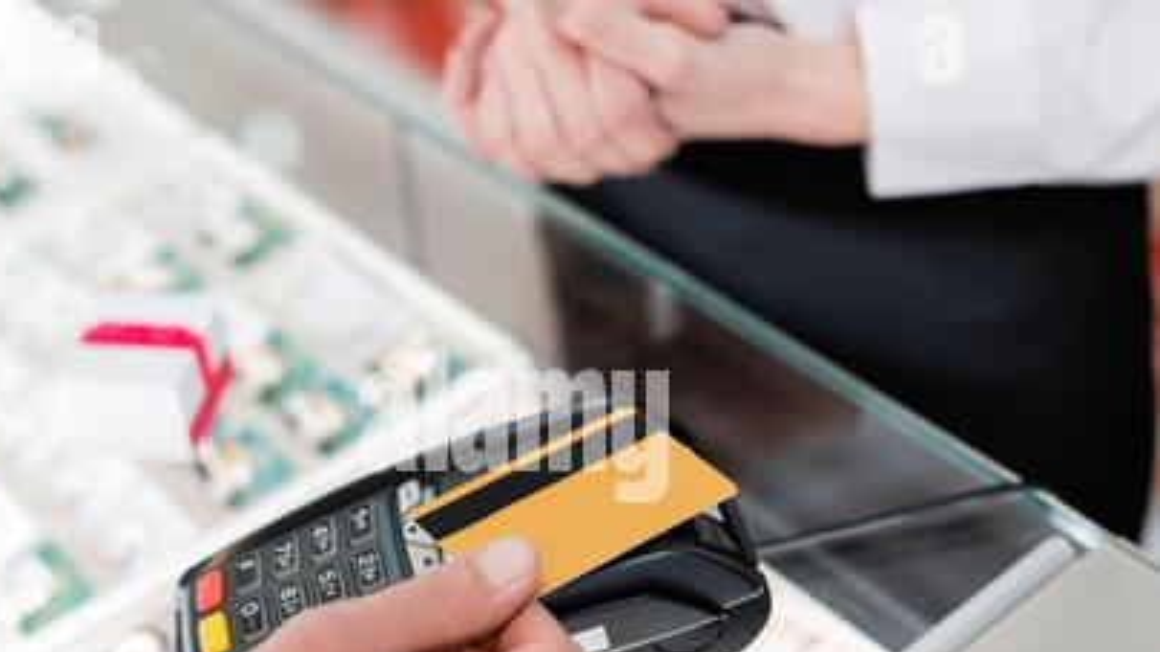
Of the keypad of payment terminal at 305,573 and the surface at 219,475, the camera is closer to the keypad of payment terminal at 305,573.
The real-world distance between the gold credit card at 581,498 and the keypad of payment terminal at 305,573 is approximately 91 mm.
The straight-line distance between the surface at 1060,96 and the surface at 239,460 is 347 mm.
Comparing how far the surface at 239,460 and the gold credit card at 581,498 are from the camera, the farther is the surface at 239,460.
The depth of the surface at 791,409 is 876 mm.
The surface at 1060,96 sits 890 mm from the camera.
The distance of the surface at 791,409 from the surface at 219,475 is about 218 mm.
